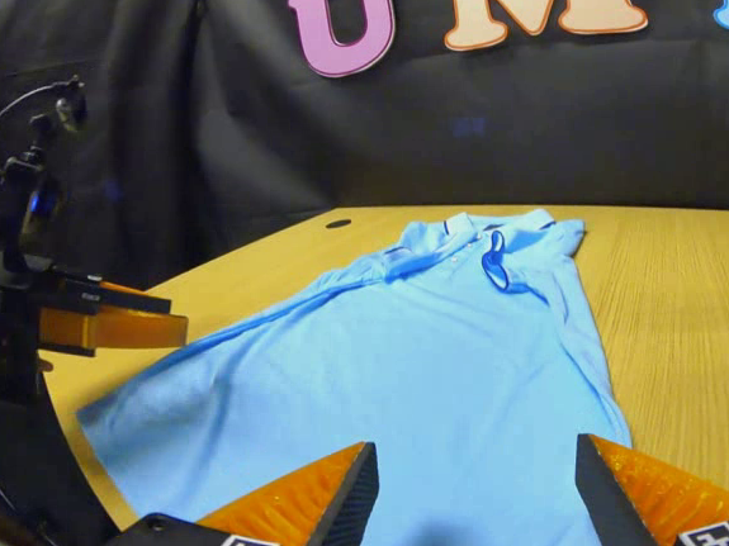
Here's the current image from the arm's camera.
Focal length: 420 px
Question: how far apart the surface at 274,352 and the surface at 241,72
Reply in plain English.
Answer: The direct distance between the surface at 274,352 and the surface at 241,72 works out to 91.5 cm.

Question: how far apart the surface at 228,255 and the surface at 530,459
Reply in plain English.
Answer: The direct distance between the surface at 228,255 and the surface at 530,459 works out to 71.2 cm.

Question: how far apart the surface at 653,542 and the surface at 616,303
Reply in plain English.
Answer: The direct distance between the surface at 653,542 and the surface at 616,303 works out to 30.5 cm.

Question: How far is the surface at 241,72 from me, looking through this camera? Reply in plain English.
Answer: The surface at 241,72 has a depth from the camera of 93.0 cm.

